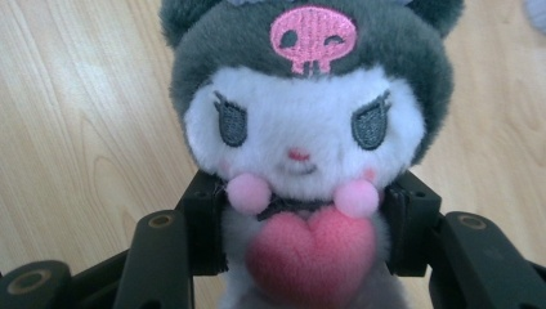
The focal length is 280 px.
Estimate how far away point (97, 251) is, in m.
0.198
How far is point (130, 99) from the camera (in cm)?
18.6
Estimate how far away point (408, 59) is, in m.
0.065
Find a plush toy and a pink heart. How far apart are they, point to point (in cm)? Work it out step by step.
Plush toy: at (312, 86), depth ≈ 6.6 cm
Pink heart: at (309, 258), depth ≈ 6.7 cm
Offset across the image ≈ 4.1 cm
Depth offset = 6.7 − 6.6 = 0.1 cm
Distance = √(offset across the image² + depth offset²) = √(4.1² + 0.1²) = 4.1 cm
